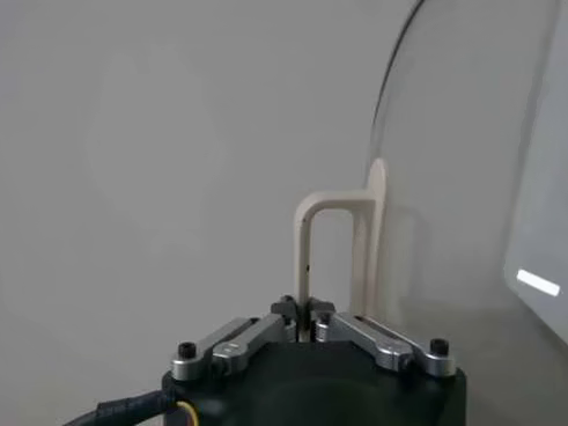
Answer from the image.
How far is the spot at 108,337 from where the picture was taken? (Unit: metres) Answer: 0.722
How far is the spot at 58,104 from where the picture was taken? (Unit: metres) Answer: 0.607
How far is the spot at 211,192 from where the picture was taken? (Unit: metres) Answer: 0.627
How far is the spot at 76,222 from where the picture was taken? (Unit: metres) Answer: 0.659
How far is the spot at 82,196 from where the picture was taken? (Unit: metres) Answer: 0.645
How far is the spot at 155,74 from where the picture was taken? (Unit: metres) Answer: 0.582
